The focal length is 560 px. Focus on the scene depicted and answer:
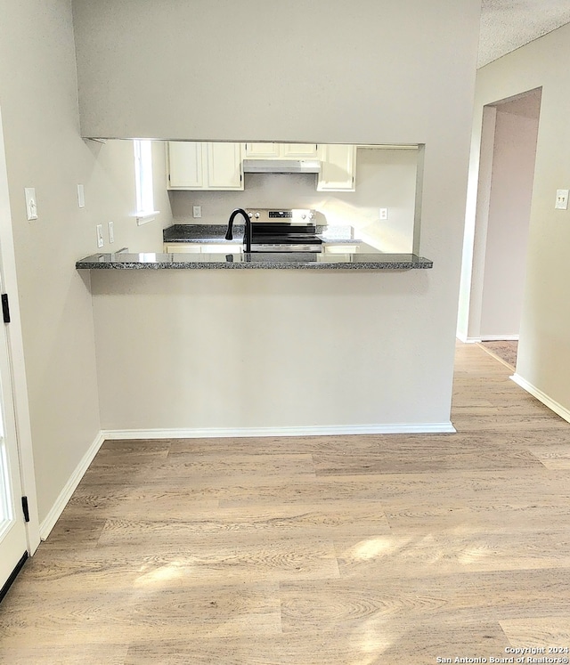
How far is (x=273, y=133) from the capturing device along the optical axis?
2898 mm

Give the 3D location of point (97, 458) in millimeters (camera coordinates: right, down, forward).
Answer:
(-1006, 678, 3000)

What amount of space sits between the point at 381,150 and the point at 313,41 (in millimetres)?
2734

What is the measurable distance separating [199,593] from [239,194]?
163 inches

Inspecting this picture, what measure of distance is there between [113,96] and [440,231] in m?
1.86

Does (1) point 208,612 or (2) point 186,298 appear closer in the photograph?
(1) point 208,612

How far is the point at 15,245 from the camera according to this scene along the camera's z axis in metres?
2.06

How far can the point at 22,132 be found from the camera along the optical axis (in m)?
2.12

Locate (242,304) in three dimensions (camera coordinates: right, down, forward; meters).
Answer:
(-0.24, -0.15, 3.13)

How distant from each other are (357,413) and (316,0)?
7.28 ft

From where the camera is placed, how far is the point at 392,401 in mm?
3322

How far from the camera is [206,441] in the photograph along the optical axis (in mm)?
3219

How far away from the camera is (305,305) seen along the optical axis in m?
3.16

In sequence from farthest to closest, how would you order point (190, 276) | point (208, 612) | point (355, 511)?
point (190, 276), point (355, 511), point (208, 612)

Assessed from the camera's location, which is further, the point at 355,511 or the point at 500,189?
the point at 500,189

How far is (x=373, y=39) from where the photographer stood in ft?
9.34

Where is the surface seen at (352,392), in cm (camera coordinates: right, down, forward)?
(40, 35, 329)

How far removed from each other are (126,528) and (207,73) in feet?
7.20

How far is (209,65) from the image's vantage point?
2.80 metres

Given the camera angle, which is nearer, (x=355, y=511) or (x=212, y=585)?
(x=212, y=585)

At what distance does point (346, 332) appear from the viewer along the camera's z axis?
3.21 m

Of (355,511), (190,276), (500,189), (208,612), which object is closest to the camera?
(208,612)

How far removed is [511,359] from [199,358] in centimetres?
291
